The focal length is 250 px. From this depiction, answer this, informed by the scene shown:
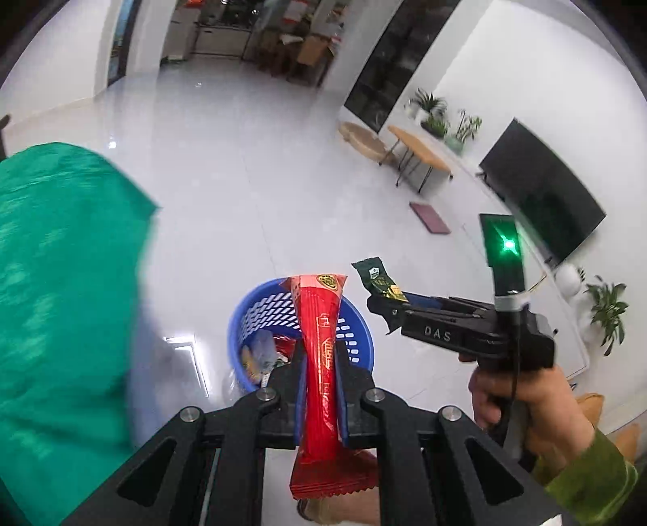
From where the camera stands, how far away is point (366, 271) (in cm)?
24.8

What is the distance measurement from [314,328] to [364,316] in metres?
0.710

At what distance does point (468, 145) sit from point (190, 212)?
1.869 m

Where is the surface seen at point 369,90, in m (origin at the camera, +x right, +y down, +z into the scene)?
(0.510, -1.908, 1.925)

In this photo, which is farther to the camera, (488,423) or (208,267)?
(208,267)

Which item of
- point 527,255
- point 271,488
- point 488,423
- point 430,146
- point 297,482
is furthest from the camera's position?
point 430,146

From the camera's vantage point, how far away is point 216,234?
0.769 meters

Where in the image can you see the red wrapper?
(322,344)

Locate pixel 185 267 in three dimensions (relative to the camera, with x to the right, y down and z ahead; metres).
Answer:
(-0.395, -0.038, 0.657)

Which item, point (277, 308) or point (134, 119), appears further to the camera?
point (134, 119)

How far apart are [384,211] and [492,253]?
1.205 m

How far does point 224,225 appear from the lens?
2.633 feet

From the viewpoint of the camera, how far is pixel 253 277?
729 millimetres

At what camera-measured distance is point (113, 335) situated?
10.3 centimetres

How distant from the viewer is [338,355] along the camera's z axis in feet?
0.342

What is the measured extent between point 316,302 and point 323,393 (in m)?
0.048

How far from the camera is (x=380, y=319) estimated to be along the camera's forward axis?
823 millimetres

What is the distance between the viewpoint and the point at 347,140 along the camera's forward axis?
173.5 cm
